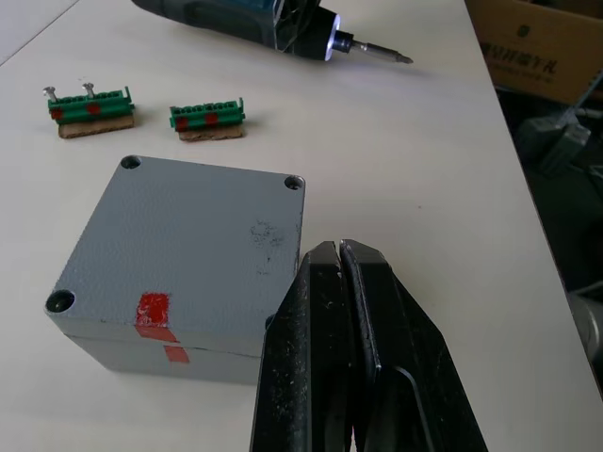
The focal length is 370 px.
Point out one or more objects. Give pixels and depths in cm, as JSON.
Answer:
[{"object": "lid", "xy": [189, 236], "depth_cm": 13.2}]

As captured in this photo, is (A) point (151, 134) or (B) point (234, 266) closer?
(B) point (234, 266)

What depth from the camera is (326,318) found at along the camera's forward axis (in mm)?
65

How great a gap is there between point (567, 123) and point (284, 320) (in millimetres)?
1408

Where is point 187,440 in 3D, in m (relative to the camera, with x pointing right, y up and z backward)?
(-0.044, -0.083, -0.141)

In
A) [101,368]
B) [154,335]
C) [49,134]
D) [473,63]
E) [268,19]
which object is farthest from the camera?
[473,63]

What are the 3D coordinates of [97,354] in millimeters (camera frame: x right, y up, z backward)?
(-76, -48, -136)

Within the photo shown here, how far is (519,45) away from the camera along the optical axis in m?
1.066

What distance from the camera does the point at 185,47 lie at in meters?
0.312

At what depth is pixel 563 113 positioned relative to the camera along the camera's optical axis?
1.168m

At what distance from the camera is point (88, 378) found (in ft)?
0.494

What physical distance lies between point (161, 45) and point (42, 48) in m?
0.090

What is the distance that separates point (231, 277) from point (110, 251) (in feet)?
0.139

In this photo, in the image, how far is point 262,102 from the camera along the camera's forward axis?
279 millimetres

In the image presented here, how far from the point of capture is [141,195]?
0.465 ft

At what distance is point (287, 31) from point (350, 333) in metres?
0.289

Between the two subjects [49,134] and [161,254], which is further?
[49,134]

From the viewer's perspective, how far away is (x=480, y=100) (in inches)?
12.73
